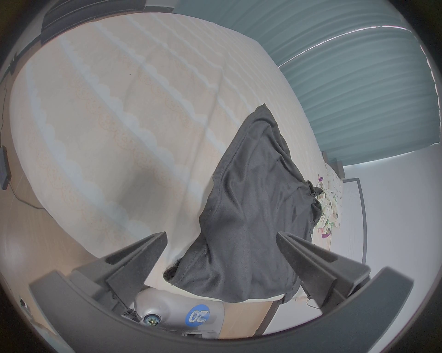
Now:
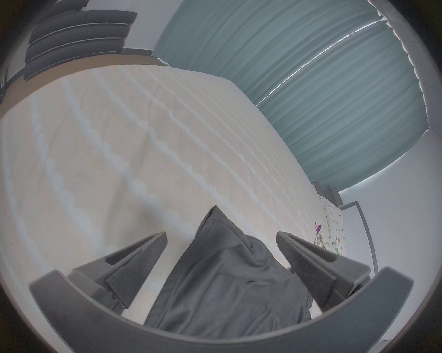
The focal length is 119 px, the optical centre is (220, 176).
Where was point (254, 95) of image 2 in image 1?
[278, 57]
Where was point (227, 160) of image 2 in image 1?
[263, 89]
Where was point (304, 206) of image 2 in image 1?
[310, 154]
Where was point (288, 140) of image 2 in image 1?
[304, 105]
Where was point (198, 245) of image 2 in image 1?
[257, 114]
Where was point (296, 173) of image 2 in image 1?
[307, 129]
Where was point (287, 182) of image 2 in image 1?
[300, 128]
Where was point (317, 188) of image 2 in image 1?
[324, 157]
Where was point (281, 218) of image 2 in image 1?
[294, 143]
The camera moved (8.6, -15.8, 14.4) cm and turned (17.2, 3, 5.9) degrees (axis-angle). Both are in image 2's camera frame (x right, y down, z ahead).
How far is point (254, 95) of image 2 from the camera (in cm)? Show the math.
In image 1: (278, 57)
Lens distortion: too large to triangulate
Depth ≈ 110.5 cm
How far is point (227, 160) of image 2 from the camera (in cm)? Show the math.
In image 1: (263, 89)
Lens distortion: too large to triangulate
Depth ≈ 27.6 cm
